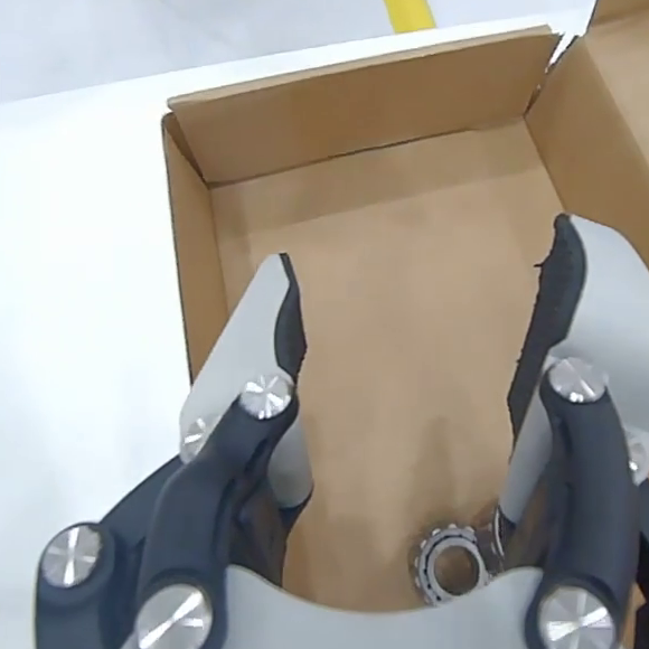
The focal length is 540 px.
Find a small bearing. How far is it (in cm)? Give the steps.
Position in the image: (449, 565)
Opposite edges: (413, 574), (482, 550)
Apparent span = √((482 - 413)² + (574 - 550)²) = 73 px
Physical span ≈ 3.0 cm
Distance = focal length × physical span / apparent span = 540 × 3.0 / 73 = 22.2 cm
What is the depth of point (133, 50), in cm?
115.5
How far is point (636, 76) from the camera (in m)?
0.261
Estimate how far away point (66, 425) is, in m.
0.262
